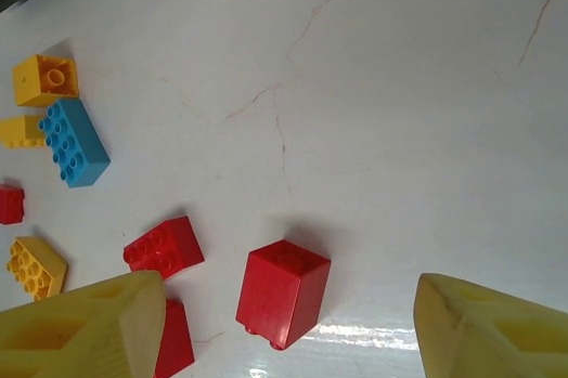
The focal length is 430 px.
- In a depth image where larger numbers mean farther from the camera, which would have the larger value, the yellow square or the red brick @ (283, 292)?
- The yellow square.
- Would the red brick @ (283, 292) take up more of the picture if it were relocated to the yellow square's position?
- No.
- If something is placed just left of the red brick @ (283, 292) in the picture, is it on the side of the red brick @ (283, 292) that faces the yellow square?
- Yes.
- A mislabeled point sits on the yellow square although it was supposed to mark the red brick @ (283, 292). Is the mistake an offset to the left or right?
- Left.
